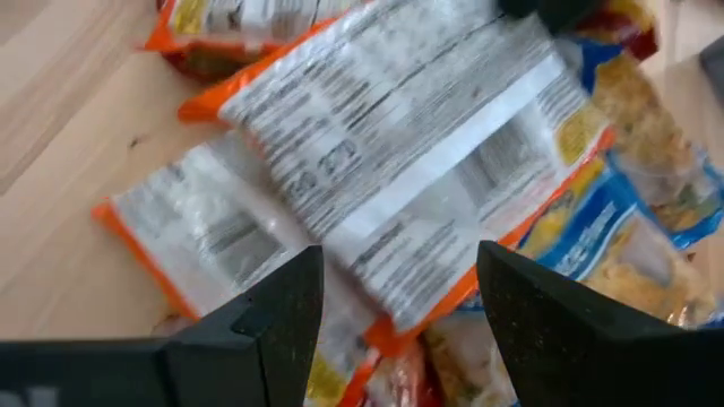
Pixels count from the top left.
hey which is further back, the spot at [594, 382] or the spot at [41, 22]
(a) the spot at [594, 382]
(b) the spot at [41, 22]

(b)

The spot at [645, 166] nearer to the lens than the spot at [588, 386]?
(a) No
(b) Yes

(a)

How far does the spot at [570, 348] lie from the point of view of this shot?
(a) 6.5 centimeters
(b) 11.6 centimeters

(a)

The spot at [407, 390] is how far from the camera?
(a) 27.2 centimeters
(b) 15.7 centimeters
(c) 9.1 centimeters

(b)

